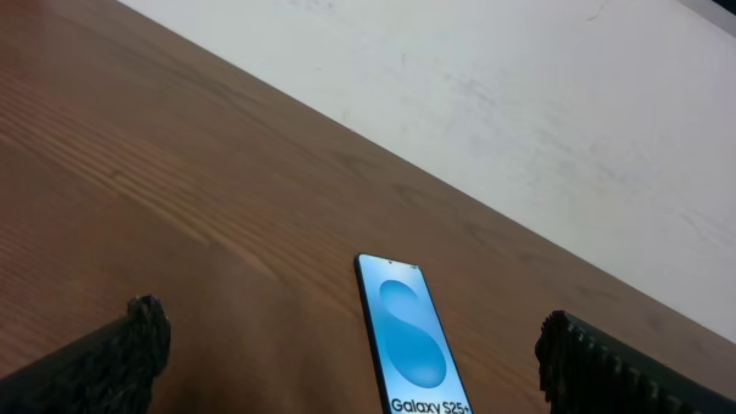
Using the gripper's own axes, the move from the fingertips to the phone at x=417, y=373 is 1.9 inches right, 7.0 inches down and 5.4 inches forward.
